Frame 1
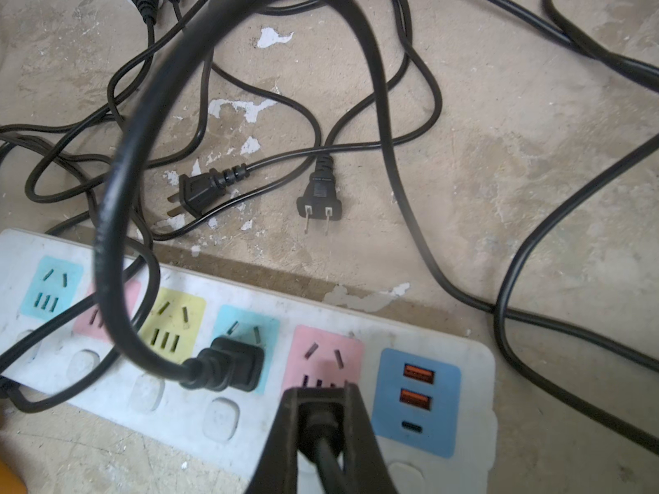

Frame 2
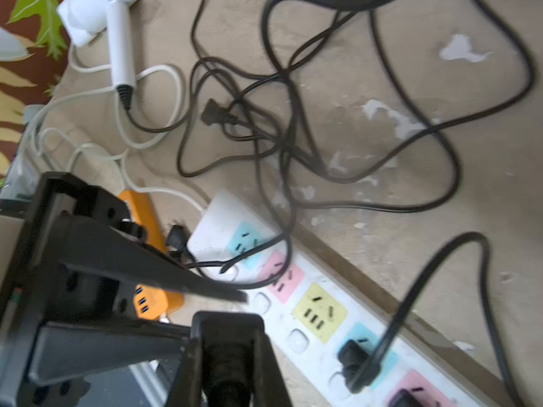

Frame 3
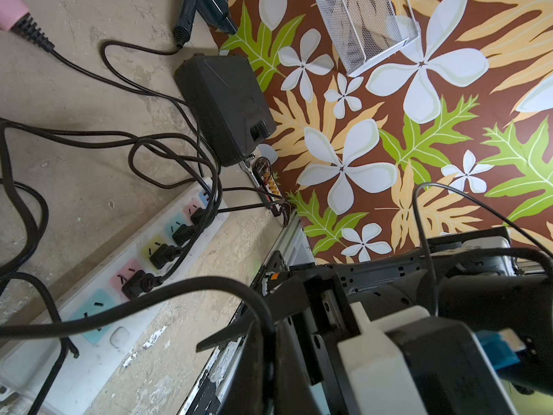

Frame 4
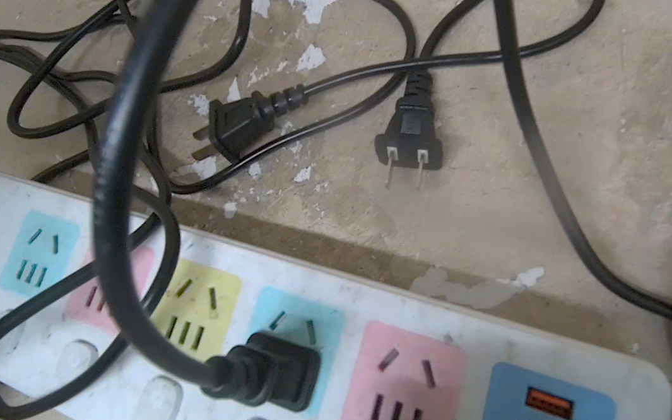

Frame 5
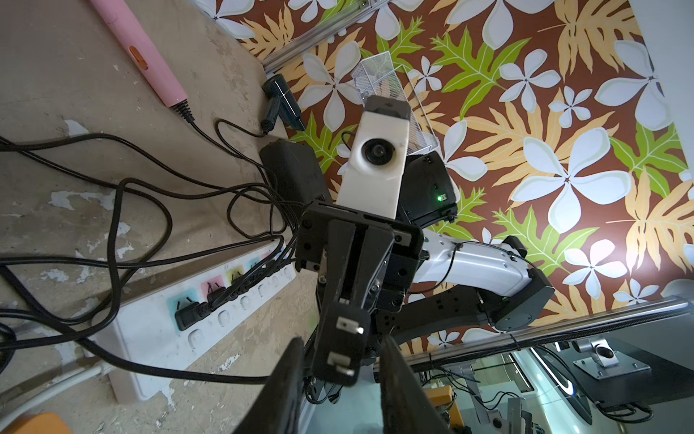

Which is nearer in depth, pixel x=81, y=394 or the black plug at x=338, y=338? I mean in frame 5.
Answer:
The black plug at x=338, y=338
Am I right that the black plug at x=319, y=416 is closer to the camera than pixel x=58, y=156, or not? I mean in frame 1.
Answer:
Yes
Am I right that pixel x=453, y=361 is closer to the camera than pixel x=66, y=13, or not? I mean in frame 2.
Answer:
Yes
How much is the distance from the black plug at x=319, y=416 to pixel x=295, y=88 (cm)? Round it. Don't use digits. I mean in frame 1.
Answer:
Twenty-one centimetres
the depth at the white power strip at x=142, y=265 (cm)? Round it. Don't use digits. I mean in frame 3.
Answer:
Twenty-seven centimetres
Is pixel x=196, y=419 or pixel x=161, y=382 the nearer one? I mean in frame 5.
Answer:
Pixel x=161, y=382
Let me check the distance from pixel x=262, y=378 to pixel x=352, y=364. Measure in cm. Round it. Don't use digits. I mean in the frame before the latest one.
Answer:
Three centimetres
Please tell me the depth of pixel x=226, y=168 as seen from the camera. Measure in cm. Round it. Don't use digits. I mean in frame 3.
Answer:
Fifty centimetres
